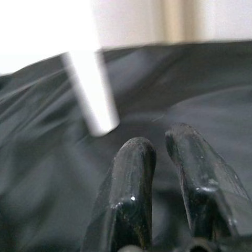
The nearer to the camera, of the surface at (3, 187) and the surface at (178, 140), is the surface at (178, 140).
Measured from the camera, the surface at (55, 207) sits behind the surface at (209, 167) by 10.2 centimeters.
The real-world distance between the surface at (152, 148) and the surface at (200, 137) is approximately 2.1 centimeters.
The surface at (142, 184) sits 6.5 centimeters from the camera.
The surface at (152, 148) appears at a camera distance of 9.0 centimeters.
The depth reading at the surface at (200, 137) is 7.8 centimeters.
